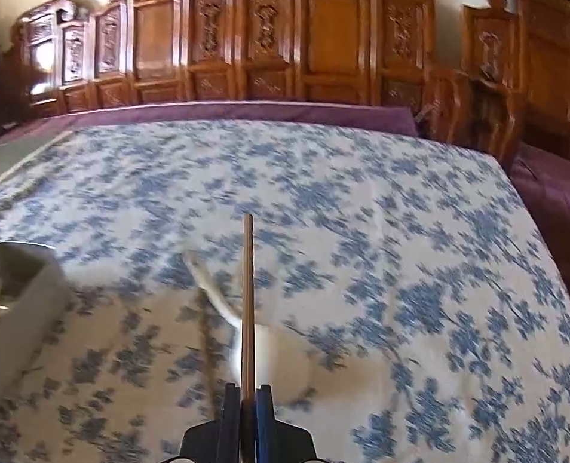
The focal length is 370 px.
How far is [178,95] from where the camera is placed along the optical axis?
4.551ft

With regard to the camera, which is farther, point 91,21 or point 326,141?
point 91,21

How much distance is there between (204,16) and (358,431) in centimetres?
147.2

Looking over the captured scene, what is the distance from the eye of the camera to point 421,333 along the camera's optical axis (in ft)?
0.94

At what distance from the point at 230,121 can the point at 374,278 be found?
1.697 ft

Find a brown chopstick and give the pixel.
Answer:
(247, 321)

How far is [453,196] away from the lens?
0.49 metres

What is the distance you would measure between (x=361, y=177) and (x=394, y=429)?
0.37 m

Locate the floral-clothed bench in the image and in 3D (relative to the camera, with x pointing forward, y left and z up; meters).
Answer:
(428,321), at (0.298, -0.127, -0.073)

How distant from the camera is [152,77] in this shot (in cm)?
138.2

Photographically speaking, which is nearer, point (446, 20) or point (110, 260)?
point (110, 260)

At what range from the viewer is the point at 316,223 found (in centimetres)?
41.8

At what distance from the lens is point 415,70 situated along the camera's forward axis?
3.795 feet

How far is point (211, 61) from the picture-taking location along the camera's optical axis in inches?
51.58

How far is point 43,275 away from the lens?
0.27 metres

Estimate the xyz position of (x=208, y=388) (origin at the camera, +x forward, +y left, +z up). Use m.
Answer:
(0.243, 0.055, -0.112)

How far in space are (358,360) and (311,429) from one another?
0.227 feet

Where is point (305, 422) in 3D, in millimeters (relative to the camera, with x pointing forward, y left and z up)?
(223, -16, -126)

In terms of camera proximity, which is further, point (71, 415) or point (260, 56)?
point (260, 56)
